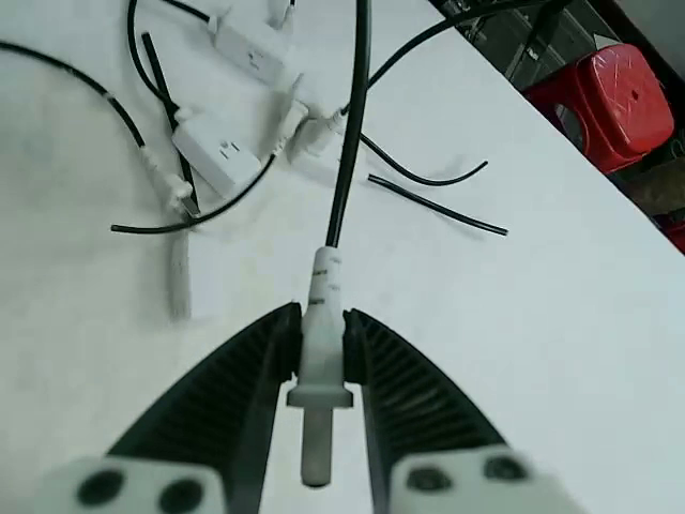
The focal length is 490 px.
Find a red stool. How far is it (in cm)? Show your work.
Position in the image: (610, 88)
Endpoints: (576, 63), (636, 161)
Span in pixels = √((636 − 576)² + (161 − 63)²) = 115 px
Physical span ≈ 24.7 cm
Distance = focal length × physical span ÷ span in pixels = 490 × 24.7 ÷ 115 = 105.2 cm
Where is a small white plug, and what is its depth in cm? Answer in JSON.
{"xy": [172, 190], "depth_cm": 30.1}
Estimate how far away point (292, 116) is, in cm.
32.1
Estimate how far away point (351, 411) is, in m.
0.314
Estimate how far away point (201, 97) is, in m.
0.331
